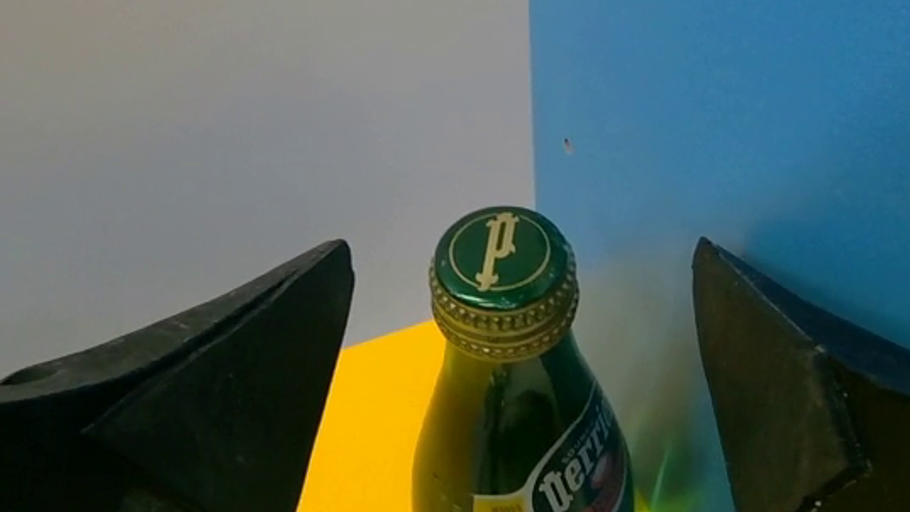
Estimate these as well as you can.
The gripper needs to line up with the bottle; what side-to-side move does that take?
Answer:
right 0.1 cm
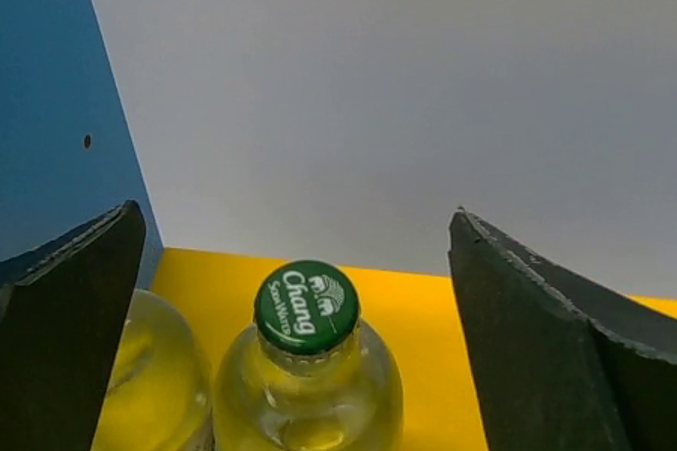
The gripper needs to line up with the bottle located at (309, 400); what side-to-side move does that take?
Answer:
right 0.4 cm
